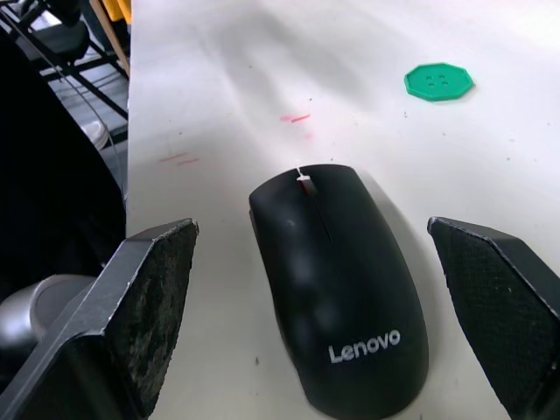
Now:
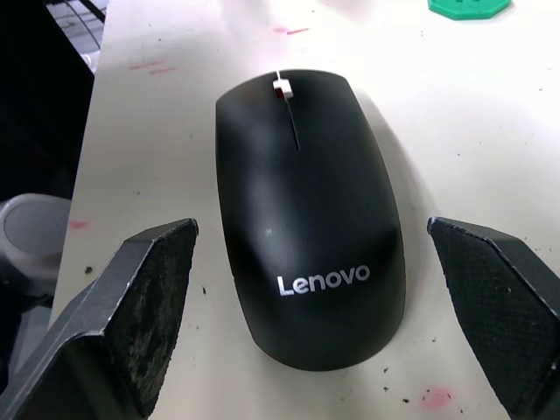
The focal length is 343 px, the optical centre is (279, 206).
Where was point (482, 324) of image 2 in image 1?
on the gripper
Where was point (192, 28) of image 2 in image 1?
[208, 121]
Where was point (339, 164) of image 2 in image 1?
[360, 245]
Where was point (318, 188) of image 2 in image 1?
[347, 267]
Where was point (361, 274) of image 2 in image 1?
[394, 338]
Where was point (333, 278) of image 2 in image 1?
[373, 344]
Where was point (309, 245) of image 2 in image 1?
[346, 316]
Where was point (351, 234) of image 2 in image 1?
[378, 303]
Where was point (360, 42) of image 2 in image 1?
[356, 126]
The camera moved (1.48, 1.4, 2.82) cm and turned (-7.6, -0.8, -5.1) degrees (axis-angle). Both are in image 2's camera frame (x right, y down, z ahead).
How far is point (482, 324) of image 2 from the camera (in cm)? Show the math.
In image 1: it moves with the camera, so can't triangulate
Depth by eye ≈ 7.6 cm
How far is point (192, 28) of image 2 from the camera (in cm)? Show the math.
In image 1: (208, 121)
Lens distortion: small
With the camera's turn undone = (208, 121) rotated by (7.6, 0.8, 5.1) degrees = (220, 65)
Parallax in y = 65 − 28 = 37 px
Pixels from centre = 65 − 206 = -141 px
Depth = (focal length × move down − pixels from centre × move ahead) ÷ parallax = (343 × 1.4 − (-141) × 2.82) ÷ 37 = (480.2 − (-397.62)) ÷ 37 = 877.82 ÷ 37 = 23.7 cm
